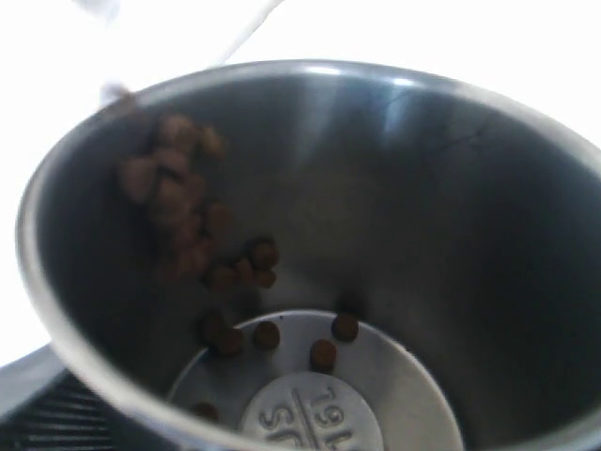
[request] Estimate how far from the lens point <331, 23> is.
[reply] 50.3 cm.
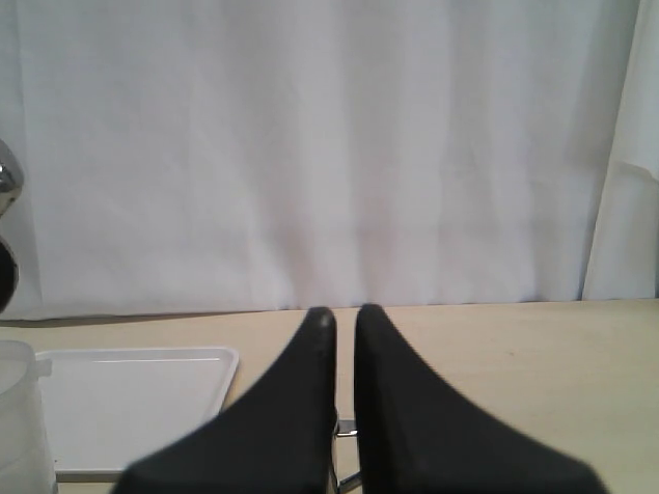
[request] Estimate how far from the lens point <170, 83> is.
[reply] 60.2 cm.
